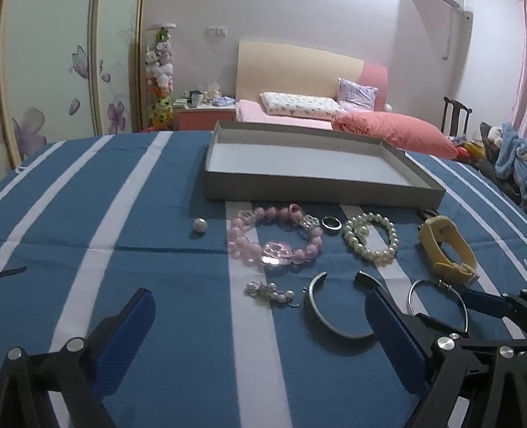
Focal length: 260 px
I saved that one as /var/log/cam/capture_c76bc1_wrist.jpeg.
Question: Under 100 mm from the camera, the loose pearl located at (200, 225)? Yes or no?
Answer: No.

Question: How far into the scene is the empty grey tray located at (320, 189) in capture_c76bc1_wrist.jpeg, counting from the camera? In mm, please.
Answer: 276 mm.

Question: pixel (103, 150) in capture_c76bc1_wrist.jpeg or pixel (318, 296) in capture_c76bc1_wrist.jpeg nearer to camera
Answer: Pixel (318, 296) in capture_c76bc1_wrist.jpeg.

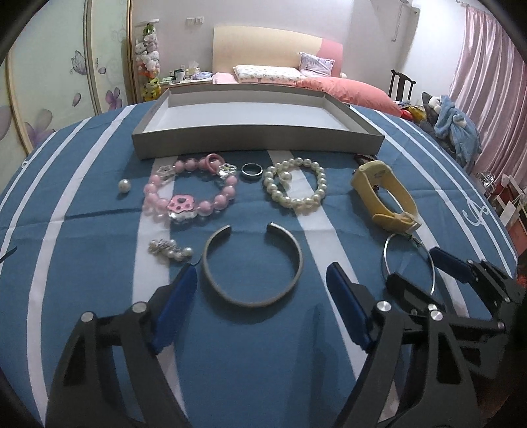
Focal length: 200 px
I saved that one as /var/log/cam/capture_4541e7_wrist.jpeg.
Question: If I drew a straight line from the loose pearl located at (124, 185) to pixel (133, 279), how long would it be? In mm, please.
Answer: 96 mm.

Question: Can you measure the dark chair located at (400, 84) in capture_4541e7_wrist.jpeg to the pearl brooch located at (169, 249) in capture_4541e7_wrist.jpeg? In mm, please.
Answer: 2930 mm.

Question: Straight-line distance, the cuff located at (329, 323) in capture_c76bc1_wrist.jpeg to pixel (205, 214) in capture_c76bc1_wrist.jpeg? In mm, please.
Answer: 159 mm.

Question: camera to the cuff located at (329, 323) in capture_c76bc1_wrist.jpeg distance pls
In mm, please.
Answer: 154 mm.

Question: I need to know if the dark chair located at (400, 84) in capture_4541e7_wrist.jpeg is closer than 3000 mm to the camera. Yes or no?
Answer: Yes.

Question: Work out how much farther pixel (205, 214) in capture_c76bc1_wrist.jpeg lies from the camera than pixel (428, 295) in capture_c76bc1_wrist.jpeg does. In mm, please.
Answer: 66 mm.

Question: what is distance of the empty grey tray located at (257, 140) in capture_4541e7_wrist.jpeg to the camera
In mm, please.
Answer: 214 mm.

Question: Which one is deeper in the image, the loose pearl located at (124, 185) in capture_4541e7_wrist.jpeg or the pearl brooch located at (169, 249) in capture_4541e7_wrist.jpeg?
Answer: The loose pearl.

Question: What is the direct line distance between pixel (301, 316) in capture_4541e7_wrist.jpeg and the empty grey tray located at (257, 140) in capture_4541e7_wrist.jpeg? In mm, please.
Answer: 180 mm.

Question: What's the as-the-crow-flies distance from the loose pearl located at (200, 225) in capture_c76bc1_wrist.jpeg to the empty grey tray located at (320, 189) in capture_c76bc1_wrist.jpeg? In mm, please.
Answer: 135 mm.

